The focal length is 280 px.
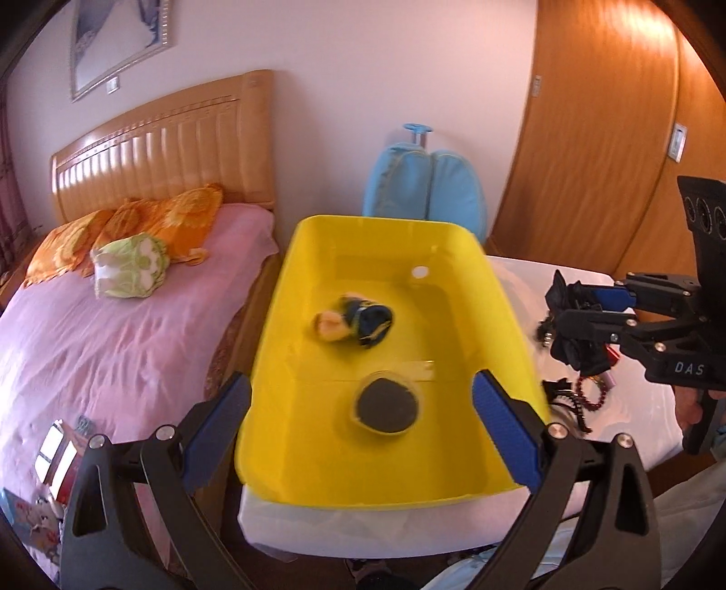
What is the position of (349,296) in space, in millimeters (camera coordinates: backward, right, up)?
(-379, -14, 1)

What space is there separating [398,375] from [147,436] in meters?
0.562

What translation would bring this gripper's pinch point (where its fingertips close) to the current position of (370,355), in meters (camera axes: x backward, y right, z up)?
(-0.218, 0.014, -0.039)

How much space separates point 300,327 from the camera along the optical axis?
0.363 m

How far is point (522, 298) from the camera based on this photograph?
0.446 m

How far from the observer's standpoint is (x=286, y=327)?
29.0 centimetres

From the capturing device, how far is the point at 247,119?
86.5cm

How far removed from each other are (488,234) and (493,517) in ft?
4.508

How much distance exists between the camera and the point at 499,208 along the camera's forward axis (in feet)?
4.006

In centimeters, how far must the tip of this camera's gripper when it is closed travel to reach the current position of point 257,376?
10.3

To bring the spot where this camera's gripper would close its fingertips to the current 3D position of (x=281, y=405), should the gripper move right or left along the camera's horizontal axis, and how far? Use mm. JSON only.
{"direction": "left", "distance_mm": 82}

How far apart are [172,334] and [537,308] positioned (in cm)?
83.7

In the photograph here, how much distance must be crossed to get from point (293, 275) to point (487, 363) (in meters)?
0.243

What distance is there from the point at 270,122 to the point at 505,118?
3.276 feet

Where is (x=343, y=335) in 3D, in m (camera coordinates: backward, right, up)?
(-0.339, -0.020, -0.047)

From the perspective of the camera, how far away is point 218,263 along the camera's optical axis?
81.2 cm

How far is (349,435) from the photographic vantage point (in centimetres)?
27.3

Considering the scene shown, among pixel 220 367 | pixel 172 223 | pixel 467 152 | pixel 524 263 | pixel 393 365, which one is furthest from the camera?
pixel 467 152

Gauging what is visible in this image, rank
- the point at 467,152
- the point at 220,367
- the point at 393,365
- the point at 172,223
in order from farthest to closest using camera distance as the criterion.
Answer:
1. the point at 467,152
2. the point at 172,223
3. the point at 220,367
4. the point at 393,365

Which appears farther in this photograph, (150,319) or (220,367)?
(220,367)

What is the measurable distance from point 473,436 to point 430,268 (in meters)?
0.257

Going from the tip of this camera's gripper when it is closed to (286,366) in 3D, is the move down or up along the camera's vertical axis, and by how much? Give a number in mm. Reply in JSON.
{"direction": "down", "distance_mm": 40}

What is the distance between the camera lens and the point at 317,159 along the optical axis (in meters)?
1.095

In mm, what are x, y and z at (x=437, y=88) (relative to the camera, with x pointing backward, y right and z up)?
(-848, 308, 831)

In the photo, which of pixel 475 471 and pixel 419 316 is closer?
pixel 475 471

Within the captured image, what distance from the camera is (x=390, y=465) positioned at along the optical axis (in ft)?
0.819

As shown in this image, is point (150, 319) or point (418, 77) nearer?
point (150, 319)
